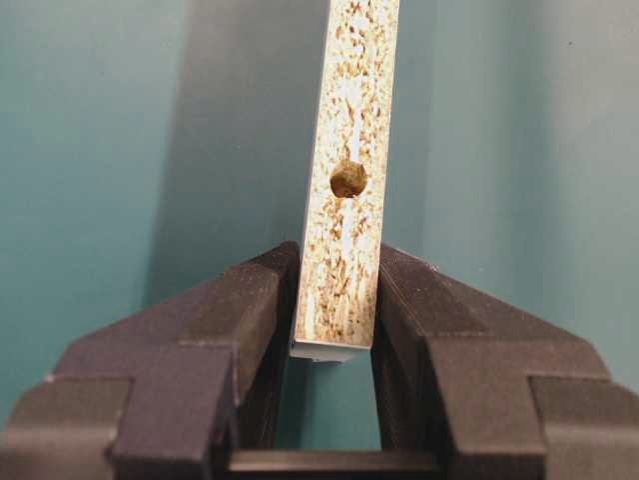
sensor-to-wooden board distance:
12.9 centimetres
